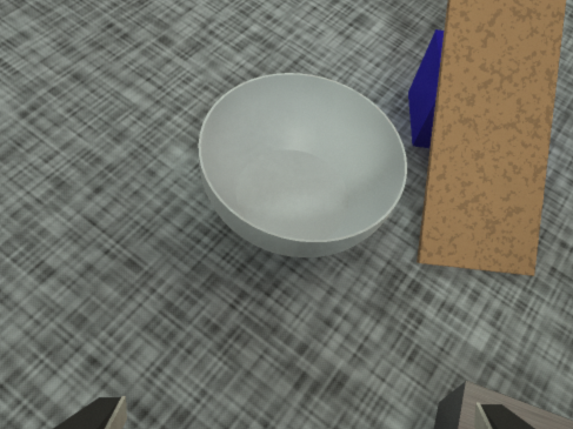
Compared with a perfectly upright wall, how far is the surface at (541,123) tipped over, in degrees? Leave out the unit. 56
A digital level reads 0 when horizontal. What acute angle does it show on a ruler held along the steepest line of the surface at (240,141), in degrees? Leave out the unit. 49
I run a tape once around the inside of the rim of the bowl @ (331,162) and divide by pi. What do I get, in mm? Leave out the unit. 119
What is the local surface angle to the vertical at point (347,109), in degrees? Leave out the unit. 12
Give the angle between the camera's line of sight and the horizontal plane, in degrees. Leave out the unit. 57
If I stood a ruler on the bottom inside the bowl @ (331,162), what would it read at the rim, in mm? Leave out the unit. 48
